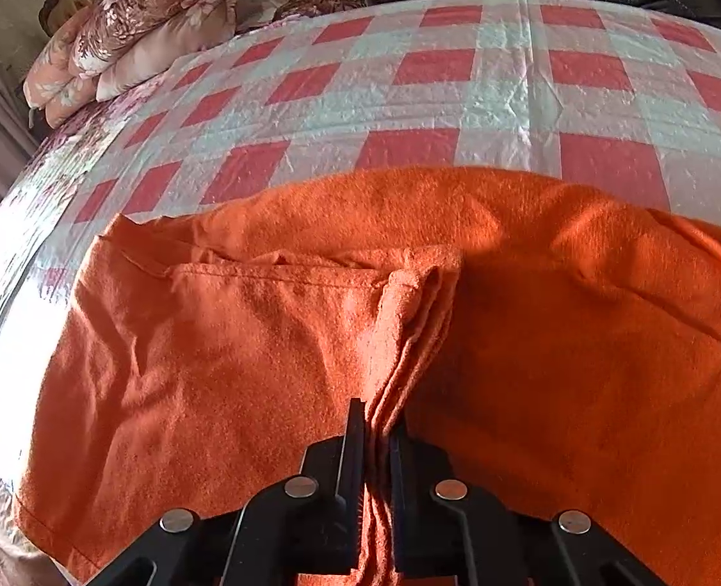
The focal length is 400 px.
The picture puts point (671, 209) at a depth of 5.5 inches.
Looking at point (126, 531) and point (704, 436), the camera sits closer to point (704, 436).
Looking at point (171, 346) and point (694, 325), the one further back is point (171, 346).
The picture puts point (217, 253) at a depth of 7.4 inches.
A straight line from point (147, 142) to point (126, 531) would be 14.5 inches long.
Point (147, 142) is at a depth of 14.0 inches.
